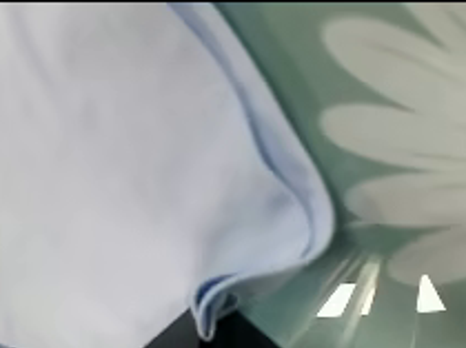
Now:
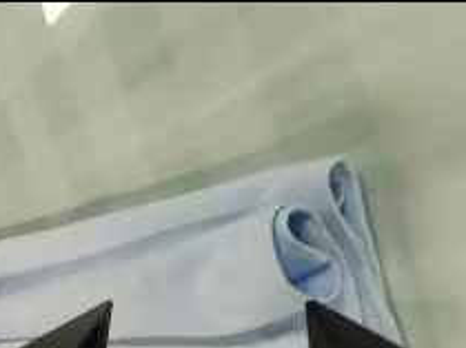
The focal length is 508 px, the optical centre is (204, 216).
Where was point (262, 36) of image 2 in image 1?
out of view
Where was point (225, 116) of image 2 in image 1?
out of view
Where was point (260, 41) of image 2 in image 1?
out of view
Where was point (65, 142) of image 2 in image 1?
out of view
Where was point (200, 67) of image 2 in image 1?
out of view
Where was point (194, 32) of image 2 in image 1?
out of view
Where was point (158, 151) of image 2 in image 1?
out of view
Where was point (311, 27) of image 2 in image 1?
out of view
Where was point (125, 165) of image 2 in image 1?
out of view
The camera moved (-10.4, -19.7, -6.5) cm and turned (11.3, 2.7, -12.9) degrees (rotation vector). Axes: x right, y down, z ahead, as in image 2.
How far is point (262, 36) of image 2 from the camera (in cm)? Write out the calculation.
Same point in image 1: out of view, so can't triangulate
Depth by eye ≈ 20.3 cm
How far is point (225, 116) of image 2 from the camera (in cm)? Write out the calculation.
Same point in image 1: out of view, so can't triangulate
Depth by eye ≈ 22.6 cm
